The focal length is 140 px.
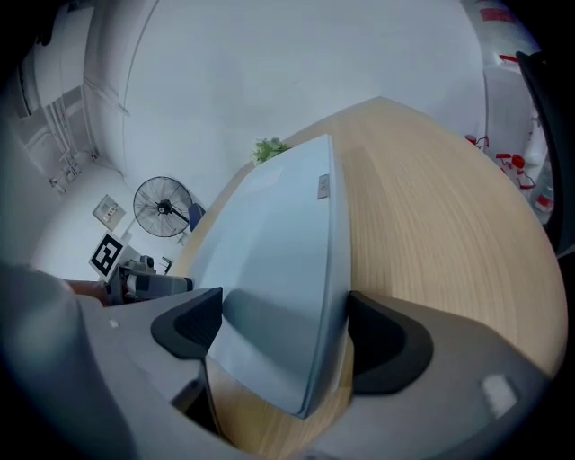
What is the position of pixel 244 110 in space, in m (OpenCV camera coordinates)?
(-0.239, -0.682, 0.645)

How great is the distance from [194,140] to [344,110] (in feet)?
3.567

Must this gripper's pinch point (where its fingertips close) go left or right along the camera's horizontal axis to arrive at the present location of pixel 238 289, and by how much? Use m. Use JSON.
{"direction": "left", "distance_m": 0.029}

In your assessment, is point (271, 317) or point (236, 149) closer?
point (271, 317)

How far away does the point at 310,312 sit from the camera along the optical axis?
0.197 feet

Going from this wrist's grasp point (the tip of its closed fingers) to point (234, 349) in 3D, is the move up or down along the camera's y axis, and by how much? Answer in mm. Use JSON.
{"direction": "down", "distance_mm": 25}

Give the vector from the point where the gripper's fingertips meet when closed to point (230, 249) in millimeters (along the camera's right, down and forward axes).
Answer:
(-45, -31, 16)

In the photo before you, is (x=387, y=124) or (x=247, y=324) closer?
(x=247, y=324)

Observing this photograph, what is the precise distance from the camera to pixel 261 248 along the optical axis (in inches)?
4.11

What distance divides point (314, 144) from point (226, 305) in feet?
0.617

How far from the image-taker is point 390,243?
0.113 metres

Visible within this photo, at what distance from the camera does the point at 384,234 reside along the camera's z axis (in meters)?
0.121

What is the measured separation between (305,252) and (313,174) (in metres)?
0.073

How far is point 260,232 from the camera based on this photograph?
113 millimetres

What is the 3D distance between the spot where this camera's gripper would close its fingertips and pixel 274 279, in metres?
0.028

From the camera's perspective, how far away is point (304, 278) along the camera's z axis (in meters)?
0.074

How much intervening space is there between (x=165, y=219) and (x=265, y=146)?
1750 millimetres

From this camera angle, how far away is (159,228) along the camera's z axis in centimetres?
142.9

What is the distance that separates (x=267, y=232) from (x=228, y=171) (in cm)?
115.1

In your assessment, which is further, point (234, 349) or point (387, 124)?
point (387, 124)

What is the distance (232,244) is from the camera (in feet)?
0.408

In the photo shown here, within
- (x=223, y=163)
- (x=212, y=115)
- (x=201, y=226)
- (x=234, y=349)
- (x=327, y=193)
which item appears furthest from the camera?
(x=223, y=163)

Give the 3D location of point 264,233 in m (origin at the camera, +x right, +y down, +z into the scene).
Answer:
(-0.017, 0.006, 0.111)

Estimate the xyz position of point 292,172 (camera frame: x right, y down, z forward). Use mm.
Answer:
(7, -55, 135)

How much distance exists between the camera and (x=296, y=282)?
0.244ft

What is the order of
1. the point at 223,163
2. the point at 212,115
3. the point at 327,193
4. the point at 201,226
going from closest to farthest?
the point at 327,193
the point at 201,226
the point at 212,115
the point at 223,163

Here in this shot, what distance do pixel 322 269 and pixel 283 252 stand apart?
0.032m
